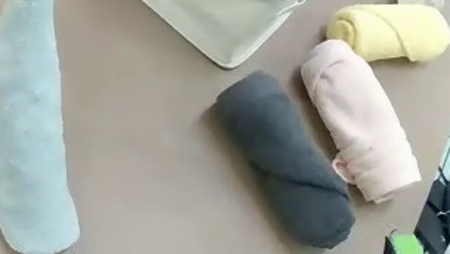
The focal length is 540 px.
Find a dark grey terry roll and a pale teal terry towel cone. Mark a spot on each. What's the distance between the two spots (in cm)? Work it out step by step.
Dark grey terry roll: at (306, 192), depth ≈ 54.7 cm
Pale teal terry towel cone: at (16, 79), depth ≈ 40.7 cm
Difference across the image ≈ 28.3 cm
Depth difference = 54.7 − 40.7 = 14.0 cm
Total distance = √(difference across the image² + depth difference²) = √(28.3² + 14.0²) = 31.6 cm
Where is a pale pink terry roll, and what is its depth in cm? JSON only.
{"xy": [375, 160], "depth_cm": 61.4}
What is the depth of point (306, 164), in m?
0.553
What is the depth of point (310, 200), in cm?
54.6
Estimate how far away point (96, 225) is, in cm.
51.5
